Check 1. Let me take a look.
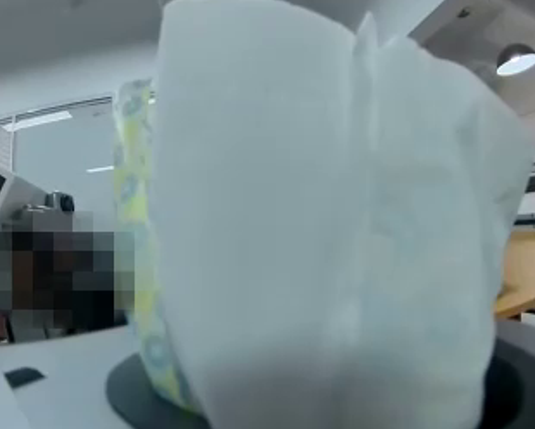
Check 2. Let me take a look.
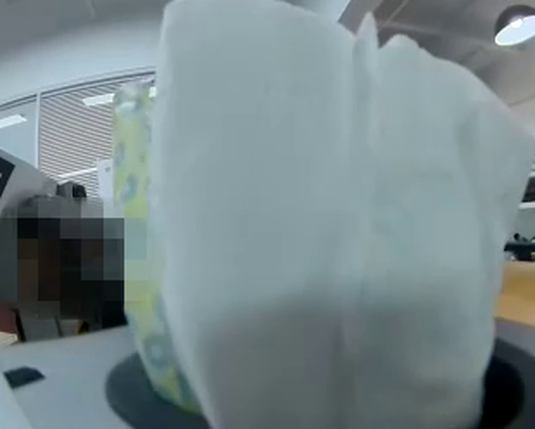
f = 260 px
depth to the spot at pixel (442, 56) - 3.52 meters
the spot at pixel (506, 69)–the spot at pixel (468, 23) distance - 1.73 meters
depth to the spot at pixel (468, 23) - 2.58 meters
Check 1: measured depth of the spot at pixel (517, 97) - 3.53 meters
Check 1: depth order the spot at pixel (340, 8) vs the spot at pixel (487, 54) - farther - The spot at pixel (487, 54)
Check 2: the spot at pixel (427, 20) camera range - 2.61 meters
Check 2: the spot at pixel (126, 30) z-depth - 1.75 meters
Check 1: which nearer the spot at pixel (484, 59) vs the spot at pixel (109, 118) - The spot at pixel (109, 118)
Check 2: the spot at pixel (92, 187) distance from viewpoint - 1.89 meters
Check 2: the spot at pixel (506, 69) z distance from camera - 3.22 meters
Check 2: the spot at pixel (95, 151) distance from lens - 1.85 meters
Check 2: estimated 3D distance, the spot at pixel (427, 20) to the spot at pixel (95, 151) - 4.28 meters
